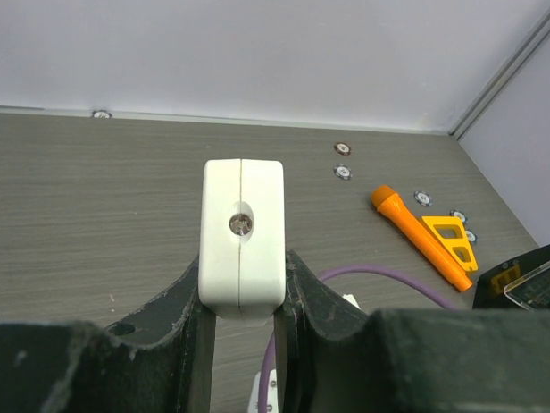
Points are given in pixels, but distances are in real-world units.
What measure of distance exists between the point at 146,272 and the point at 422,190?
603mm

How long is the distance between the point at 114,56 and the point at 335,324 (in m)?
0.71

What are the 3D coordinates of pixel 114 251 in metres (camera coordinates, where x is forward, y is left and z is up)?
(0.541, 0.229, -0.065)

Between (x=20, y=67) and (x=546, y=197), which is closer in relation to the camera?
(x=20, y=67)

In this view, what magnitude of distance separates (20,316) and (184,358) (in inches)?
19.38

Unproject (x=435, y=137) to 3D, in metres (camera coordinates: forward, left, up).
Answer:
(1.014, -0.414, 0.179)

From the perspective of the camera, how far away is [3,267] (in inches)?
18.79

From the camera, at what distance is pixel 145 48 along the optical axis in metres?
0.67

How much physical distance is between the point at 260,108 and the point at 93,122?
34.0cm

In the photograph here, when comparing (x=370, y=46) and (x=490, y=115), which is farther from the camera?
(x=490, y=115)

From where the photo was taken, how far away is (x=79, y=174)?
60.6 cm

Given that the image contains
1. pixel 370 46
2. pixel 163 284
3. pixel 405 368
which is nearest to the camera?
pixel 405 368

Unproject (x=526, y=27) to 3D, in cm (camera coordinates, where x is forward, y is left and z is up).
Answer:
(86.0, -54.9, 39.2)

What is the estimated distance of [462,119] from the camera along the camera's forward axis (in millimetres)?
1043

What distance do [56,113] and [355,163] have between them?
598 millimetres

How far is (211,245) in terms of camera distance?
0.09 meters

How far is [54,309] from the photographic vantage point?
466 mm

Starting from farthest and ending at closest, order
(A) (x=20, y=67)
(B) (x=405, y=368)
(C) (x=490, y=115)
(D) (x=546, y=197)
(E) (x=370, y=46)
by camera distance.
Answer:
1. (C) (x=490, y=115)
2. (D) (x=546, y=197)
3. (E) (x=370, y=46)
4. (A) (x=20, y=67)
5. (B) (x=405, y=368)

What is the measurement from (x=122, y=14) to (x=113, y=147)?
0.715ft

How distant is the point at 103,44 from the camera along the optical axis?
2.096ft

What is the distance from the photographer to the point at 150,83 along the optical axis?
71.9 centimetres

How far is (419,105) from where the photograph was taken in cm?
96.4

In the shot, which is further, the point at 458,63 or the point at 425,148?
the point at 425,148
